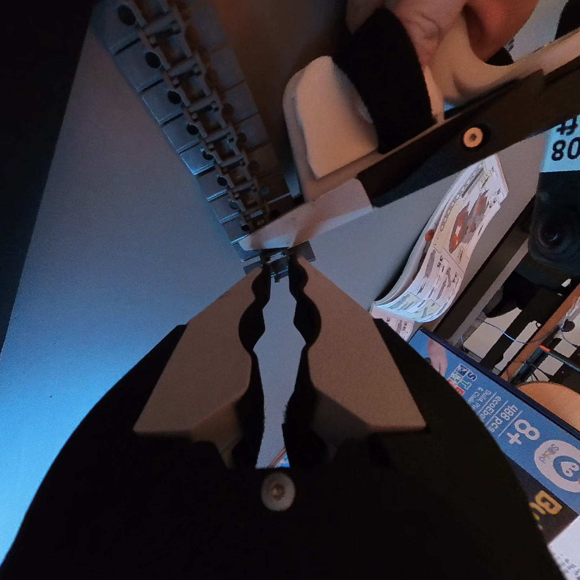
the pale table at (116, 242) depth value: 0.13 meters
farther from camera (the point at (65, 129) vs the booklet at (454, 238)): the booklet at (454, 238)
sensor-to-point at (99, 152) distance: 0.11 meters
